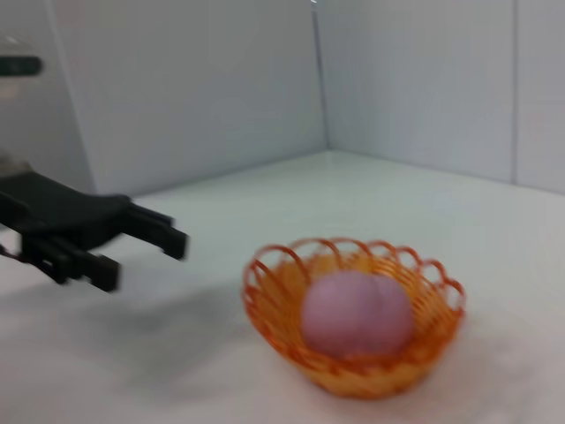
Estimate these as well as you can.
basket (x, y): (271, 305)
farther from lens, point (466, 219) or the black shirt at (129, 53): not in view
